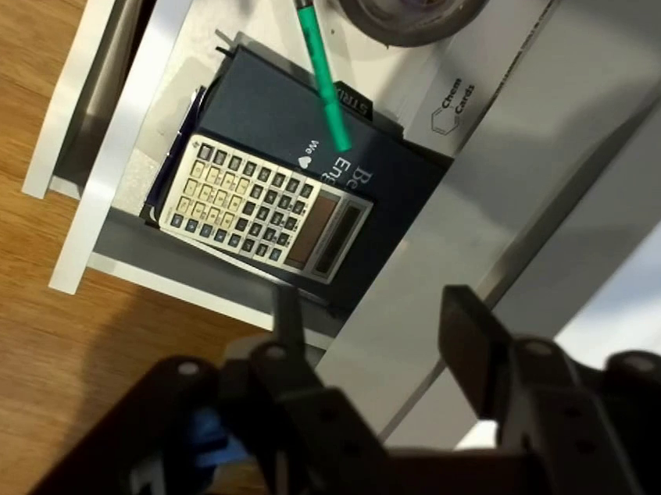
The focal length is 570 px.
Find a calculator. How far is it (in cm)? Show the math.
Pixel: (255, 209)
Edge pixels: (174, 178), (350, 246)
Size in the image = √((350 - 174)² + (246 - 178)²) = 189 px
Actual size ≈ 13.4 cm
Depth = focal length · actual size / size in the image = 570 · 13.4 / 189 = 40.4 cm
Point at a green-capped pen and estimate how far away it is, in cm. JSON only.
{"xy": [342, 143], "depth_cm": 37.1}
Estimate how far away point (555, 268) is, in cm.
21.4
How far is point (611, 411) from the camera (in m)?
0.12
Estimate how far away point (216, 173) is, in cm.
37.5
